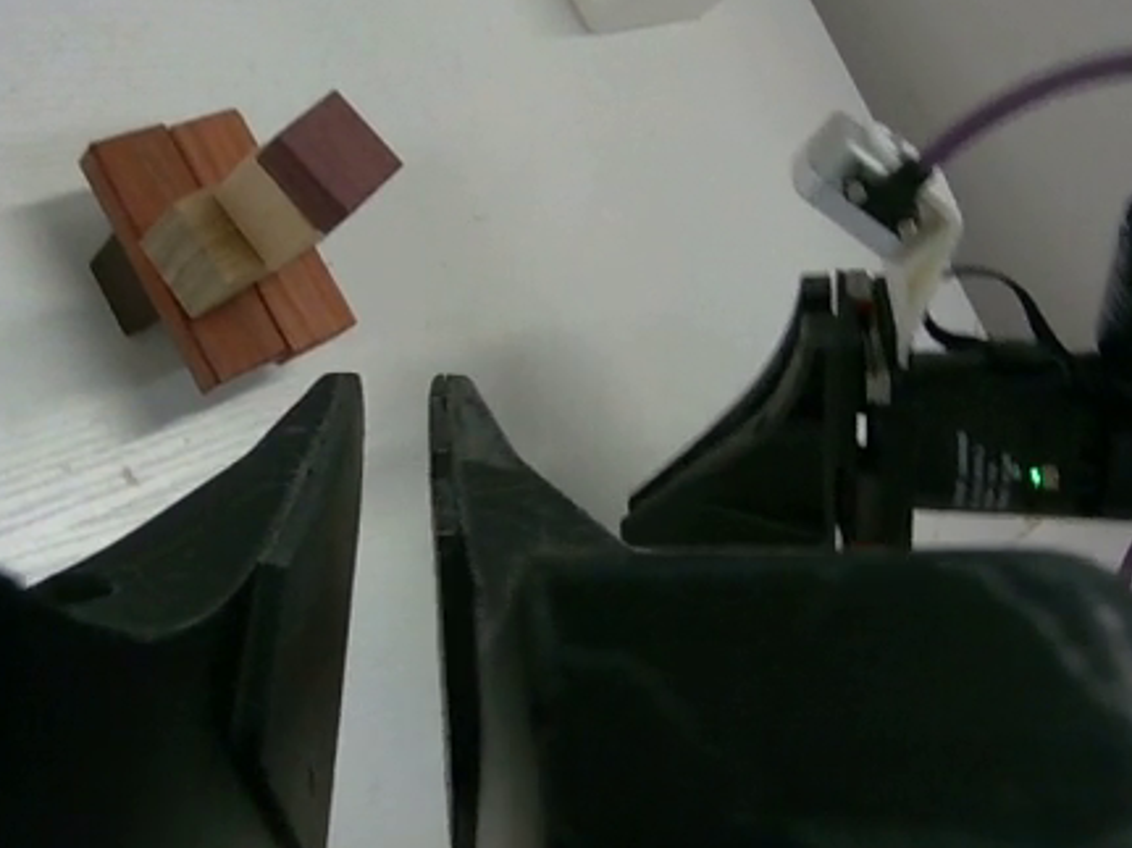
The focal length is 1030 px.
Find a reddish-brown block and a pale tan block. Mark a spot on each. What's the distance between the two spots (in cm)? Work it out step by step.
Reddish-brown block: at (329, 161), depth: about 27.7 cm
Pale tan block: at (271, 221), depth: about 29.1 cm
Offset across the image: about 2.4 cm
Depth offset = 29.1 - 27.7 = 1.4 cm
Straight-line distance = sqrt(offset across the image^2 + depth offset^2) = sqrt(2.4^2 + 1.4^2) = 2.8 cm
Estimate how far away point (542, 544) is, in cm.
8.3
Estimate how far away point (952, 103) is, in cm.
76.8
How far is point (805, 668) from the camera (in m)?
0.03
